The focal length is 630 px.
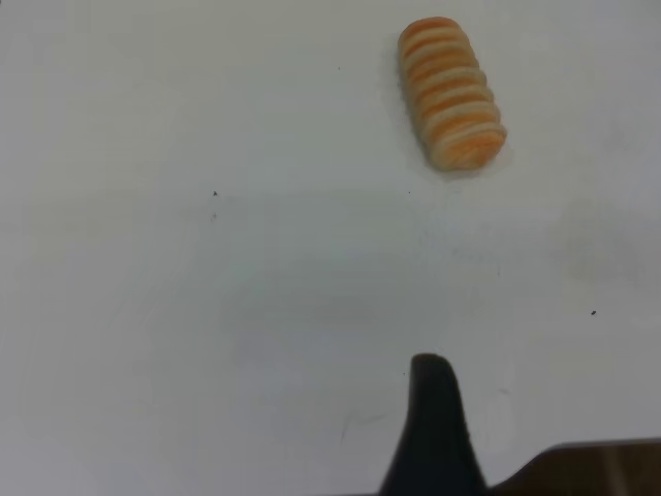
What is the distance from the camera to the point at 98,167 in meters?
0.508

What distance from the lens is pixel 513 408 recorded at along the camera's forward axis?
42.2 centimetres

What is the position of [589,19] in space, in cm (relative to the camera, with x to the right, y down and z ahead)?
(23.5, -22.1, 59.7)

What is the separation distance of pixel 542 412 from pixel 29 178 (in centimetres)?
42.0

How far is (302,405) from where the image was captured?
0.420 metres

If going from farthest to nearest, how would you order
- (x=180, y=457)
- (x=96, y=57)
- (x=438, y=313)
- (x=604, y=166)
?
1. (x=96, y=57)
2. (x=604, y=166)
3. (x=438, y=313)
4. (x=180, y=457)

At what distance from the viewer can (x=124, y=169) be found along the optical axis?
50.8cm

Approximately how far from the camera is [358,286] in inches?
18.19

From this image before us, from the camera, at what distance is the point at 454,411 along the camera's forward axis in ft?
0.343

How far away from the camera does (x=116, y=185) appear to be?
501 millimetres

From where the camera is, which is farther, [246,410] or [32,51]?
[32,51]

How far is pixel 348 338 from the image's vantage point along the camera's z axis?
0.443 meters

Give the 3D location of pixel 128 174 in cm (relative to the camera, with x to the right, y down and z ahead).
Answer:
(-16.6, -6.5, 50.6)

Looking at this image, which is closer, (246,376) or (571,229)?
(246,376)

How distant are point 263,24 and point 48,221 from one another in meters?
0.263

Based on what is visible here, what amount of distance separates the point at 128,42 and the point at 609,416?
496 millimetres

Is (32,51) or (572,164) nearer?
(572,164)

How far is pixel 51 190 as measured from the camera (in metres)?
0.497

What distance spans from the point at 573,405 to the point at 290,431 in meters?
0.188

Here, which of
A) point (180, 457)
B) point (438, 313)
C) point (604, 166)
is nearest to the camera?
point (180, 457)

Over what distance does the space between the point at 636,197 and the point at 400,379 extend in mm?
244

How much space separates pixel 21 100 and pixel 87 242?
0.518 feet

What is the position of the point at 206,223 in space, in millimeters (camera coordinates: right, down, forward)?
(-101, -24, 486)
